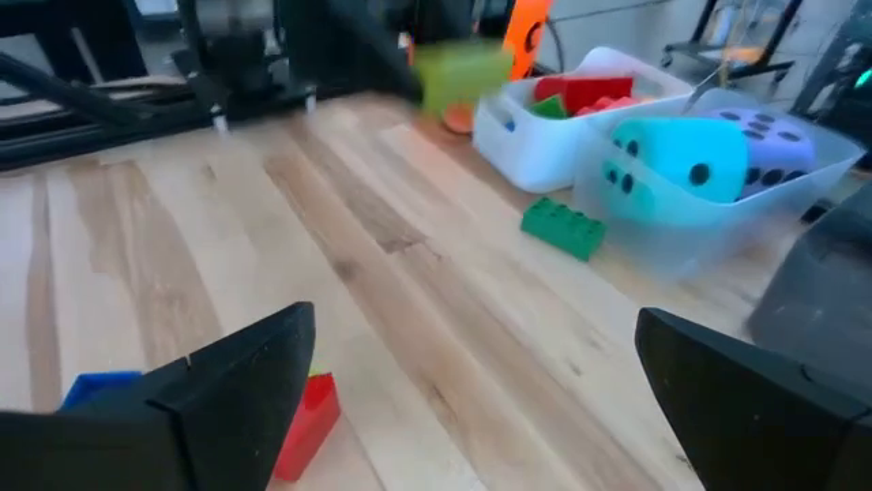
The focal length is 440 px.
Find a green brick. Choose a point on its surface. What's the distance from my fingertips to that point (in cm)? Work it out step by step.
Where the fingertips would meet: pixel (479, 322), depth ≈ 10.9 cm
Green brick: pixel (559, 225), depth ≈ 36.5 cm
Ahead = object depth − fingertip depth = 36.5 − 10.9 = 25.6 cm
Right of the fingertips ≈ 9.0 cm
Down from the fingertips ≈ -3.6 cm
Distance = √(ahead² + right² + down²) = √(25.6² + 9.0² + (-3.6)²) = 27.4 cm
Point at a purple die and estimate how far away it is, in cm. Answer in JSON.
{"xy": [780, 143], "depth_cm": 34.7}
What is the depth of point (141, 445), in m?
0.053
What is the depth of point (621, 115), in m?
0.389
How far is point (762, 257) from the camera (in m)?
0.377
